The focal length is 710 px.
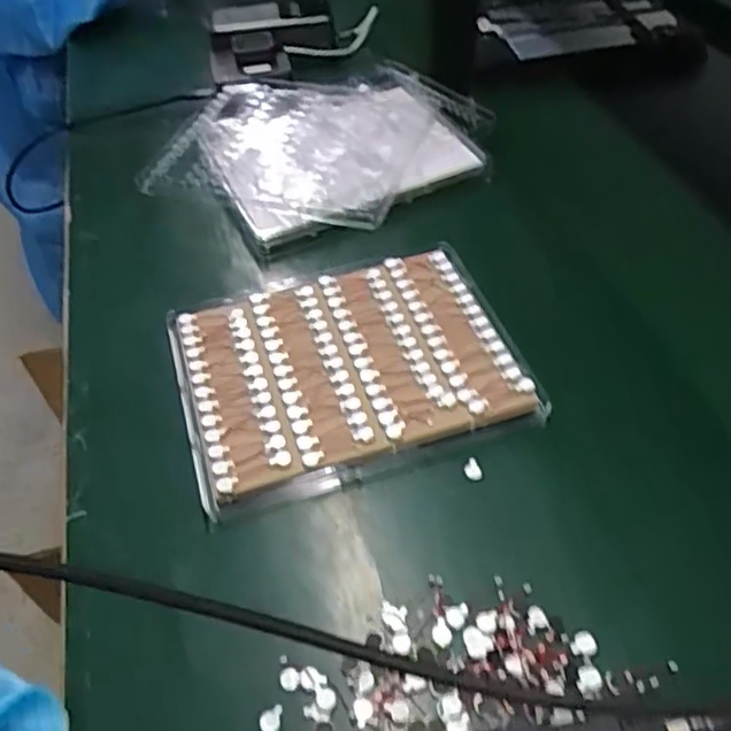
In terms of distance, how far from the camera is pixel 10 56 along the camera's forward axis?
0.912 m

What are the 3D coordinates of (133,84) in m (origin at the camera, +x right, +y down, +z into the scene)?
(-0.307, -0.372, 0.942)

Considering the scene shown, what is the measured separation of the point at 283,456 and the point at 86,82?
0.752 meters

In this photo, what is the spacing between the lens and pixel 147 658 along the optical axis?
358mm

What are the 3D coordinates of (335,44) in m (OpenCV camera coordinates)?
(-0.034, -0.356, 0.788)

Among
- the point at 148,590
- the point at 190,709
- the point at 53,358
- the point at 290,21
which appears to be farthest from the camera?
the point at 53,358

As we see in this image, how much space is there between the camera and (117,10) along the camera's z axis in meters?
0.895

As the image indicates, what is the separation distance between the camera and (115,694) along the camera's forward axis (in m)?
0.347

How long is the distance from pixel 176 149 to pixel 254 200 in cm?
11.2

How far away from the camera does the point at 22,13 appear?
2.866 feet

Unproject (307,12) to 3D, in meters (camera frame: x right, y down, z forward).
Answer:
(-0.061, -0.372, 0.748)

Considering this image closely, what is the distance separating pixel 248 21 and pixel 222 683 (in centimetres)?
66.0

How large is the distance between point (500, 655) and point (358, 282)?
268 millimetres

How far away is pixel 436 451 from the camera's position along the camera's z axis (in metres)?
0.420

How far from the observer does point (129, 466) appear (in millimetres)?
436

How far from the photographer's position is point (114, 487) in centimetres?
42.3

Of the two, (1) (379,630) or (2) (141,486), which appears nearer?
(1) (379,630)

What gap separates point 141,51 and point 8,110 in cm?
22.1

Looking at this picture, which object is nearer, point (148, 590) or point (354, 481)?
point (148, 590)

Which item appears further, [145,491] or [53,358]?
[53,358]

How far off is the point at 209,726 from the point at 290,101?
52.9 cm

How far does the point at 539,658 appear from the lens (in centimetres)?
34.0

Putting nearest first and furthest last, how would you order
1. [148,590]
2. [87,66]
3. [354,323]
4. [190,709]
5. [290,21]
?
[148,590], [190,709], [354,323], [290,21], [87,66]
